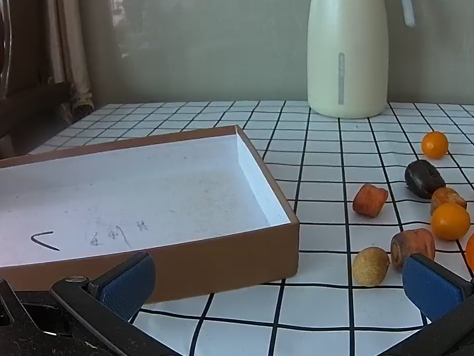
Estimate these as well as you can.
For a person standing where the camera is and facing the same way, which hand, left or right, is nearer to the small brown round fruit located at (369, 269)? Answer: Right
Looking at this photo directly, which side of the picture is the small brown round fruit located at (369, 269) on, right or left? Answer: Right
